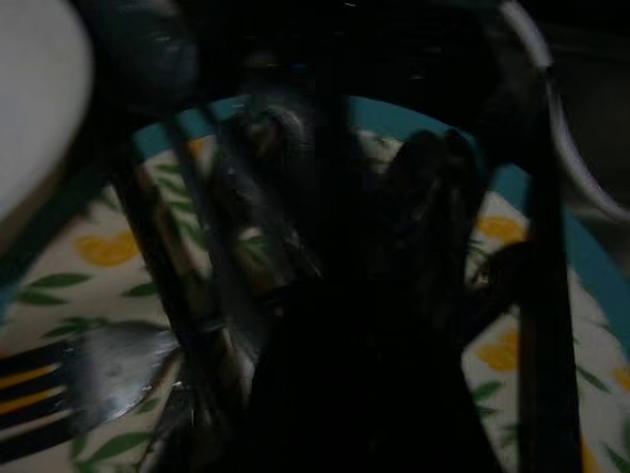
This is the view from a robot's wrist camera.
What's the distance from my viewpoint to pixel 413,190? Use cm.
14.8cm
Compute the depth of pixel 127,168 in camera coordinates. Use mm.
143mm
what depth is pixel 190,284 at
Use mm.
140mm
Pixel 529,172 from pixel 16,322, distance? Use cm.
19.2cm
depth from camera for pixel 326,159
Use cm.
12.8cm
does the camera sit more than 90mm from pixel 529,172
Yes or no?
yes
